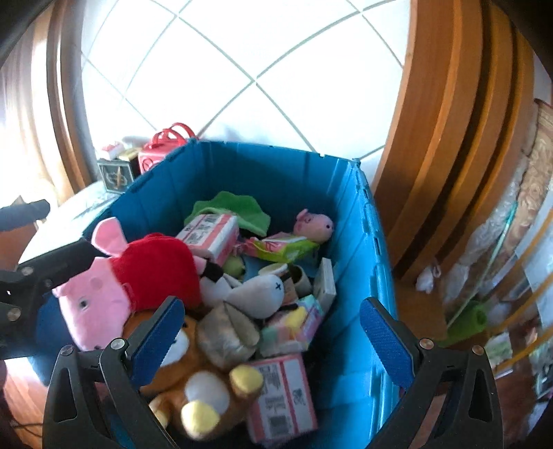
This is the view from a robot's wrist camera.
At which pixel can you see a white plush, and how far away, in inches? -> [258, 293], 10.6 inches
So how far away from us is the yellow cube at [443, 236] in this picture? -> This image doesn't seem to have a yellow cube in it.
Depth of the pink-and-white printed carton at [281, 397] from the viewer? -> 7.7 inches from the camera.
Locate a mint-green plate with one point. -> No mint-green plate in view, so I can't say.
